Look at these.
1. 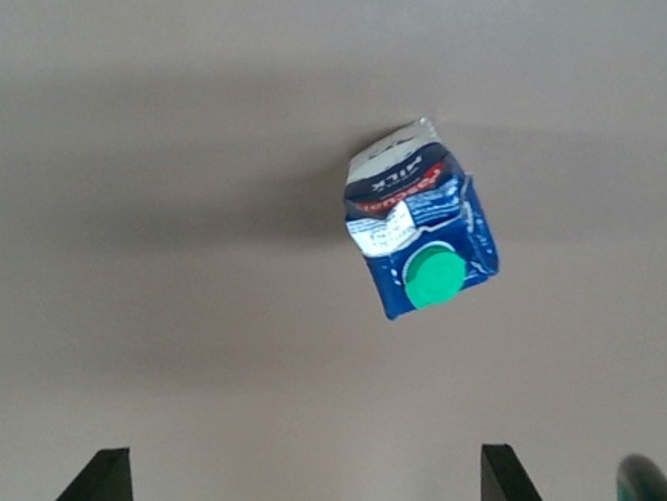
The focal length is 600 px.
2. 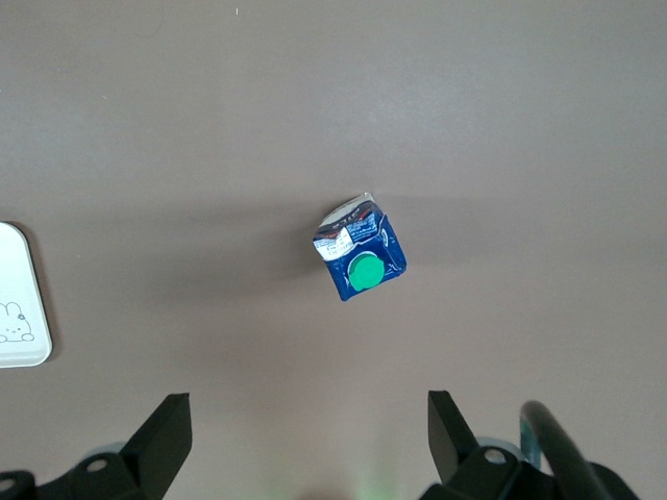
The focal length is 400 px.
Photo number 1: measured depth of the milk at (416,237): 305 millimetres
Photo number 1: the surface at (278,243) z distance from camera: 519 millimetres
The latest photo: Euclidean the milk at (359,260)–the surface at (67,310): 479 millimetres
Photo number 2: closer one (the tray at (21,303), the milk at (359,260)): the milk
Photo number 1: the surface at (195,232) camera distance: 517 millimetres
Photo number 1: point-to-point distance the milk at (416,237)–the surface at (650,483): 193 millimetres
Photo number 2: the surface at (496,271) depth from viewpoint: 570 millimetres
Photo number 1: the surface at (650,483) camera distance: 122 millimetres
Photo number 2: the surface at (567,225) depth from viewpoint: 555 millimetres
